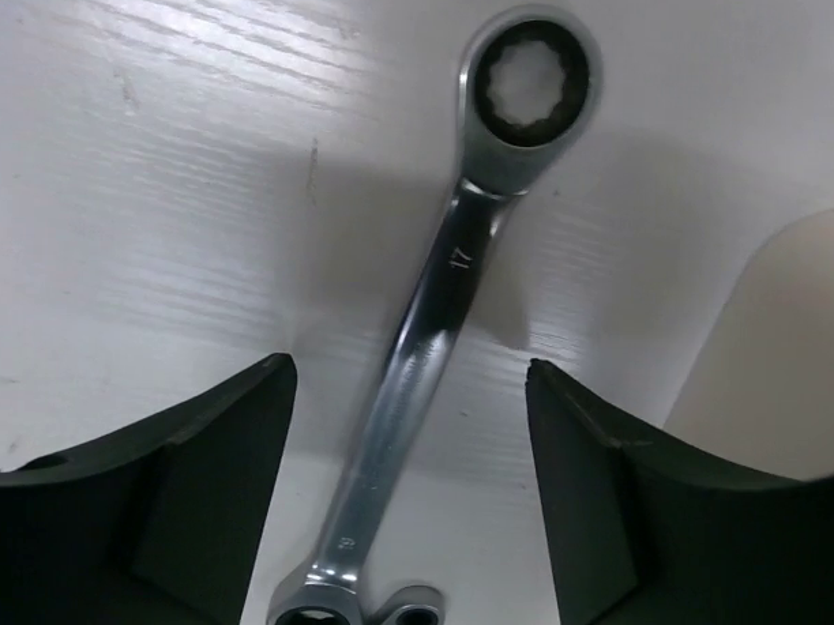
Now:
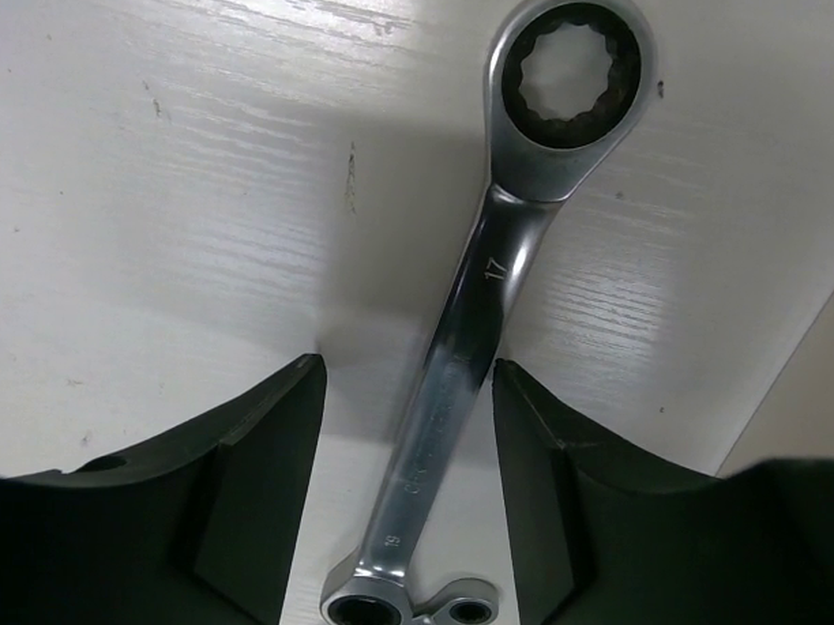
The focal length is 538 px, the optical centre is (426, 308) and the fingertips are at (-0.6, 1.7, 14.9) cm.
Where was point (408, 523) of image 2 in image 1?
[363, 524]
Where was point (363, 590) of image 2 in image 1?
[313, 599]
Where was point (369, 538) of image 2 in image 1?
[325, 540]
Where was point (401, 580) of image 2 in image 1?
[353, 587]
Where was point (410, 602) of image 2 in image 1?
[361, 611]
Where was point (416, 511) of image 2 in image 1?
[372, 511]
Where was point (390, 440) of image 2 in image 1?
[348, 438]
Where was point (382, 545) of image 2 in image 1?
[336, 547]
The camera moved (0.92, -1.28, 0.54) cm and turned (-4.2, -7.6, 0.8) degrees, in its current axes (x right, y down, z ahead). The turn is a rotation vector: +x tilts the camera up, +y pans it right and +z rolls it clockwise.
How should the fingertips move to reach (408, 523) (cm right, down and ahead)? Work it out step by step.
Match in image 1: (363, 524)
Lens distortion: small
With the camera's turn undone = (363, 524) rotated by (4.2, 7.6, -0.8) degrees = (438, 479)
Parallax in y = 479 - 523 = -44 px
Pixels from centre = 479 - 308 = 171 px
Depth = (focal length * move down - pixels from centre * move ahead) / parallax = (538 * (-1.28) - 171 * 0.54) / (-44) = (-688.64 - 92.34) / (-44) = -780.98 / (-44) = 17.7 cm
Right of the camera = (x - centre x) * depth / focal length = (408 - 426) * 17.7 / 538 = -0.6 cm
Down from the camera = (y - centre y) * depth / focal length = (523 - 308) * 17.7 / 538 = 7.1 cm
Offset = (right, down, depth) - fingertips = (-0.6, 7.1, 17.7) - (-0.6, 1.7, 14.9) = (0.0, 5.4, 2.8) cm
Between the fingers? no
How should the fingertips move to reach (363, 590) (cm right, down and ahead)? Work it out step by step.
Match in image 1: (313, 599)
Lens distortion: small
With the camera's turn undone = (313, 599) rotated by (4.2, 7.6, -0.8) degrees = (392, 546)
Parallax in y = 546 - 590 = -44 px
Pixels from centre = 546 - 308 = 238 px
Depth = (focal length * move down - pixels from centre * move ahead) / parallax = (538 * (-1.28) - 238 * 0.54) / (-44) = (-688.64 - 128.52) / (-44) = -817.16 / (-44) = 18.6 cm
Right of the camera ≈ -2.2 cm
Down from the camera ≈ 9.9 cm
Offset = (right, down, depth) - fingertips = (-2.2, 9.9, 18.6) - (-0.6, 1.7, 14.9) = (-1.6, 8.2, 3.7) cm
Between the fingers? no
